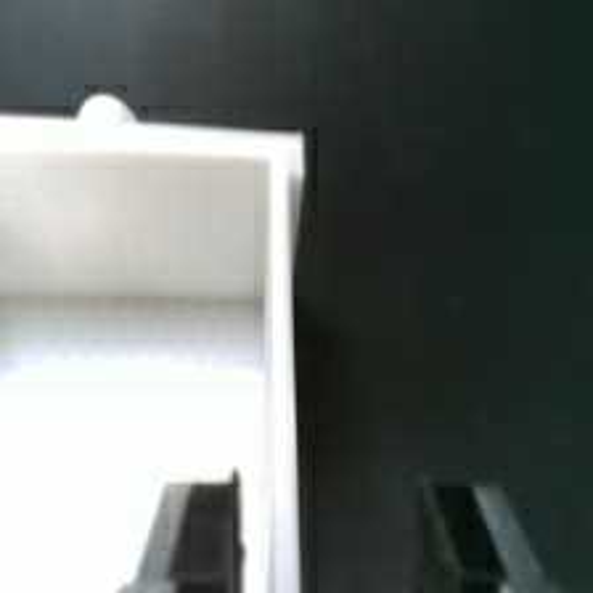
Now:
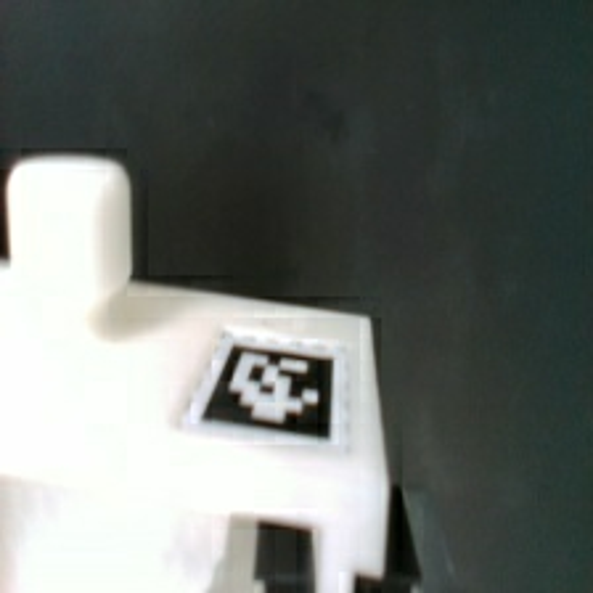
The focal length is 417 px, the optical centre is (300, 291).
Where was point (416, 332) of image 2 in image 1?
[370, 343]
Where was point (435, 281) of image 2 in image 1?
[383, 293]
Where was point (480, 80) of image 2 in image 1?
[406, 116]
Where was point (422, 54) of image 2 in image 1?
[355, 95]
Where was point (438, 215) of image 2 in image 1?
[380, 231]
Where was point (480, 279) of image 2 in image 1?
[424, 290]
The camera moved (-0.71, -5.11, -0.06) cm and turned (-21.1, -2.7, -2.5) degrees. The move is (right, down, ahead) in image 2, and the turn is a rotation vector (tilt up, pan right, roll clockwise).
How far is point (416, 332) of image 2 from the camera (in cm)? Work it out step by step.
Match in image 1: (370, 343)
Lens distortion: small, but non-square pixels can throw off triangulation
Depth ≈ 14.5 cm
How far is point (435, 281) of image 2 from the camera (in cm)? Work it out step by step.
Match in image 1: (383, 293)
Lens distortion: small
With the camera's turn undone = (383, 293) rotated by (21.1, 2.7, 2.5) degrees = (414, 136)
Parallax in y = 136 - 281 = -145 px
Pixels from centre = 136 - 291 = -155 px
Depth = (focal length × move down - pixels from centre × move ahead) / parallax = (417 × (-5.11) - (-155) × (-0.06)) / (-145) = (-2130.87 - 9.3) / (-145) = -2140.17 / (-145) = 14.8 cm
